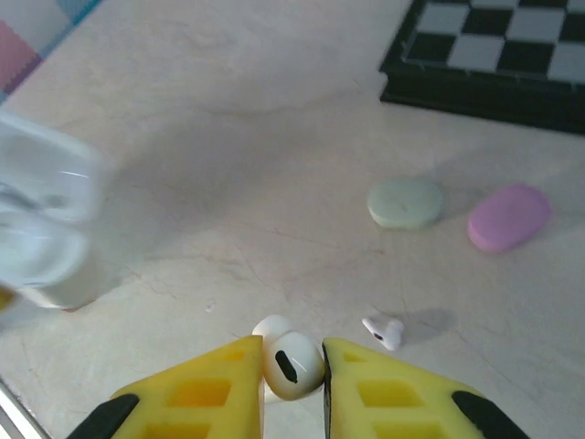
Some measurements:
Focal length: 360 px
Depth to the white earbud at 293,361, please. 8 centimeters
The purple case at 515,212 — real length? 6 centimeters
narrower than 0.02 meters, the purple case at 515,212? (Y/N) N
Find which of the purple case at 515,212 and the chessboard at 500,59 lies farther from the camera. The chessboard
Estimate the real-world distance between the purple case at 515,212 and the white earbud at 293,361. 25 centimeters
